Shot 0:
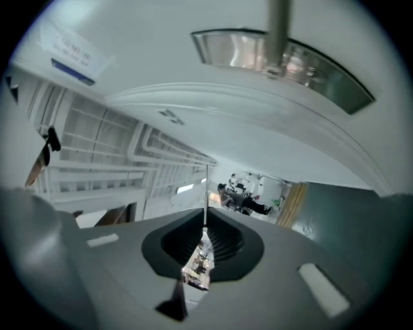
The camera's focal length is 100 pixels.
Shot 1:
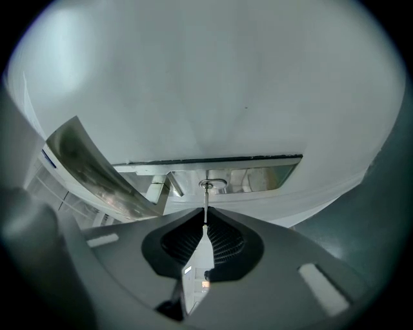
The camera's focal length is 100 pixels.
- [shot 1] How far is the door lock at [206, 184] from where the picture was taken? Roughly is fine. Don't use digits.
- fifteen centimetres
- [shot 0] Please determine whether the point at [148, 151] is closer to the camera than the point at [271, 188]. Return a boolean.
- true
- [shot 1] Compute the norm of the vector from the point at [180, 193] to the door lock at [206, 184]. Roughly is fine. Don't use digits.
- five centimetres
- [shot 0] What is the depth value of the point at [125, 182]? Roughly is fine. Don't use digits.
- one hundred forty-two centimetres
